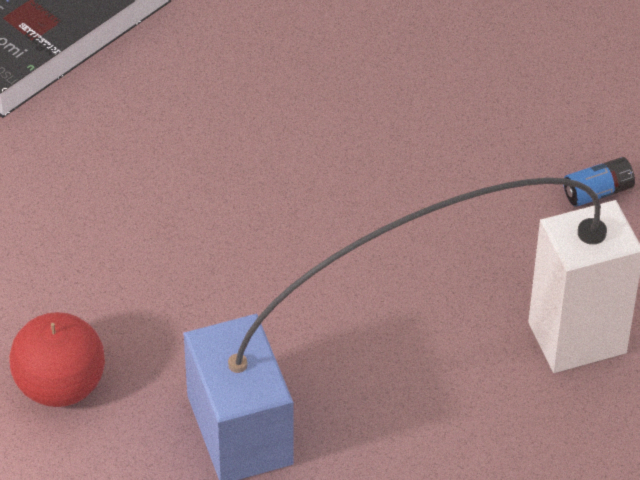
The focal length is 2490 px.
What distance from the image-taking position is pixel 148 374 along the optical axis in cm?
184.4

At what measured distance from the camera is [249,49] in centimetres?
205.6

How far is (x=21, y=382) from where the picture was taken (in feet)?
5.882

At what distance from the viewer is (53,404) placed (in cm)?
180.0

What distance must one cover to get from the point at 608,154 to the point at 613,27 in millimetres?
142

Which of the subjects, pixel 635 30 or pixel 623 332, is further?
pixel 635 30

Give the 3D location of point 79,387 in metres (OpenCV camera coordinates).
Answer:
(-0.173, 0.106, 1.791)

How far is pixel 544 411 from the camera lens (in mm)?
1825

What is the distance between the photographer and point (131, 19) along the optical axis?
206.5 centimetres

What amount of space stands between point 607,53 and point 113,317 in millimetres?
480

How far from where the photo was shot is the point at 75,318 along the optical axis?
1806 mm

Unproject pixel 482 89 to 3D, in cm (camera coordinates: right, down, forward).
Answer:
(13.2, -12.2, 202.9)

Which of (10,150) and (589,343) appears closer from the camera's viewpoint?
(589,343)

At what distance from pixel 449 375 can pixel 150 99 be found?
1.187 feet

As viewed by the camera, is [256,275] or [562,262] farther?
[256,275]

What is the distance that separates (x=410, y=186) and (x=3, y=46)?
35.1 centimetres

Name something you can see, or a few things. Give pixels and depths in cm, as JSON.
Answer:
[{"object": "battery", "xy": [601, 180], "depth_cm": 193.6}]

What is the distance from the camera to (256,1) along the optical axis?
6.863 ft
